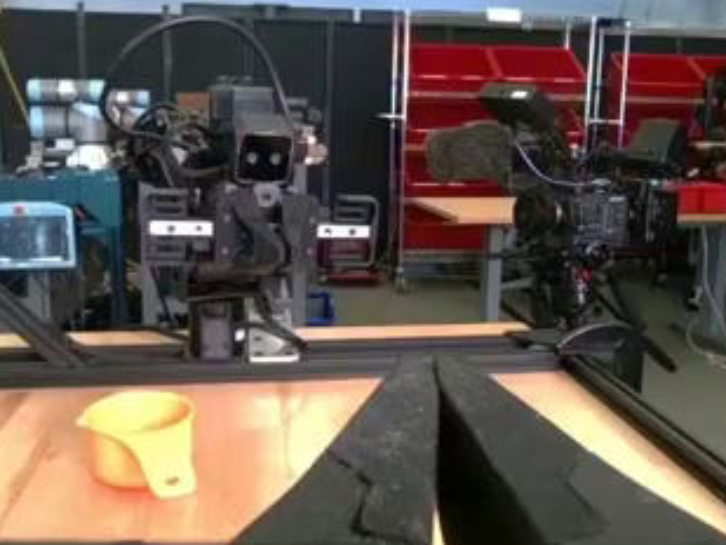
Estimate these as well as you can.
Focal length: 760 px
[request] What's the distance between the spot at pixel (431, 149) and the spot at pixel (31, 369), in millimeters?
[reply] About 938 millimeters apart.
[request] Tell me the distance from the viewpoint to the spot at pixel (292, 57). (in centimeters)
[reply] I'd estimate 363.3 centimeters.
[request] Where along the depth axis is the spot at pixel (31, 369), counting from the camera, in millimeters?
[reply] That's 741 millimeters.
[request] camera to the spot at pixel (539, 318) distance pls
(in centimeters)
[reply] 152.9 centimeters, roughly.
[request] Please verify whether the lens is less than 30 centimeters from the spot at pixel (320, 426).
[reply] no
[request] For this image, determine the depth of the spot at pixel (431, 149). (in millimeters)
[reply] I'd say 1487 millimeters.
